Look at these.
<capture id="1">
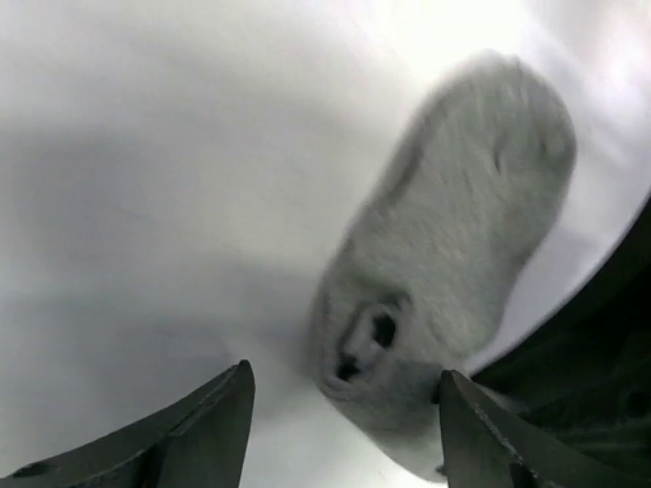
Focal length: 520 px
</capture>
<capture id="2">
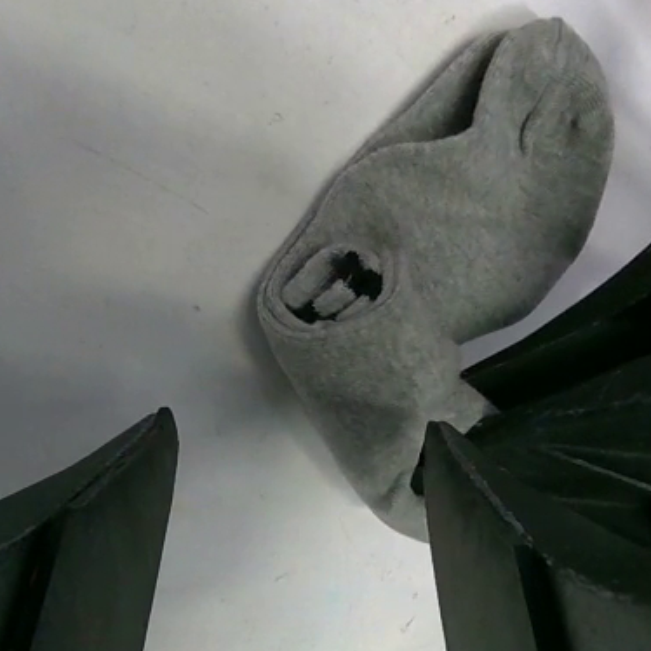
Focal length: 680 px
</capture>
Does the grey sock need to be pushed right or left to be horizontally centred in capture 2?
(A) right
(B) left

B

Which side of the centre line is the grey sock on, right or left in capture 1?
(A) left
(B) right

B

